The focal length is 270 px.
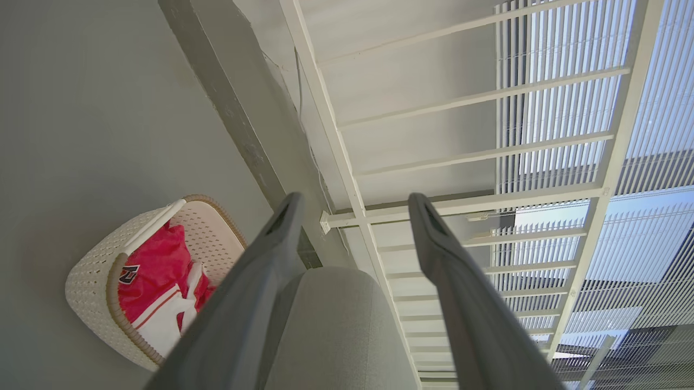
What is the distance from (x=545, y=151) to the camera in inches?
33.71

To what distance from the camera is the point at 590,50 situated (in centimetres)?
68.0

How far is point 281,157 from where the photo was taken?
82.8 centimetres

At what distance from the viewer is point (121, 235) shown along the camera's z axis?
33.8 cm

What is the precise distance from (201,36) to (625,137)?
114.9 centimetres

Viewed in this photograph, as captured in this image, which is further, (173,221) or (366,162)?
(366,162)

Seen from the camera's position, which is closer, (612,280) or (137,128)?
(137,128)

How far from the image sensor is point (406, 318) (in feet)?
4.594

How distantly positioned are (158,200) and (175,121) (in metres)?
0.179

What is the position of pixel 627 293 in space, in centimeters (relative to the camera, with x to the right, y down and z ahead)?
(144.2, 54.8, 125.6)

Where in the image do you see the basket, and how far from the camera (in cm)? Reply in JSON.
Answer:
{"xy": [89, 276], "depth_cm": 30.8}

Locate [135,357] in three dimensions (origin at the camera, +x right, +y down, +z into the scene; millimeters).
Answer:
(-301, 245, 358)

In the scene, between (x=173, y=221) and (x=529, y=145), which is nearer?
(x=173, y=221)

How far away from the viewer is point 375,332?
635 mm

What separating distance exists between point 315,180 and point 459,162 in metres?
0.539

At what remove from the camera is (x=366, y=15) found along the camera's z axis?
31.59 inches

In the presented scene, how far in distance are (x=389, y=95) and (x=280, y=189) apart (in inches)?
21.19

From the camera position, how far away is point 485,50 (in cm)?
86.2
